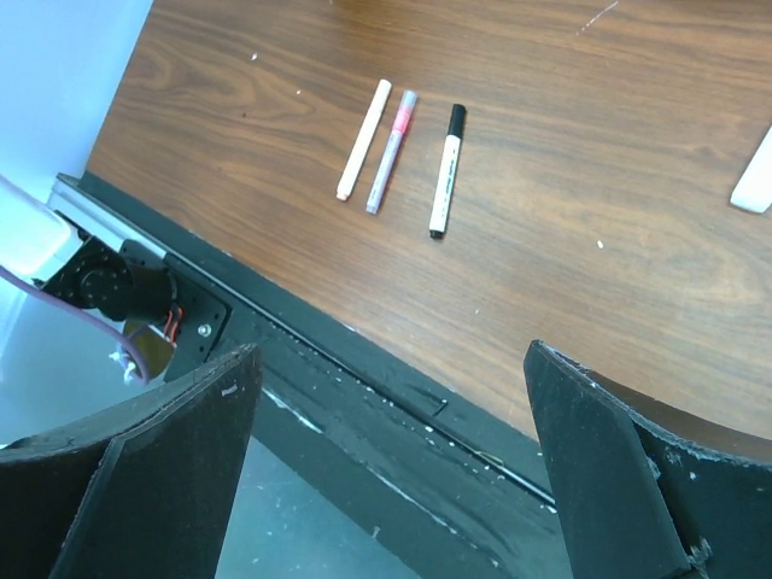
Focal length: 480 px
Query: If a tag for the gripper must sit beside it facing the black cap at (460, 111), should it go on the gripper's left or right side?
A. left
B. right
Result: B.
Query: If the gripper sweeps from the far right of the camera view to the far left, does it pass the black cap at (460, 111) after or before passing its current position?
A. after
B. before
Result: B.
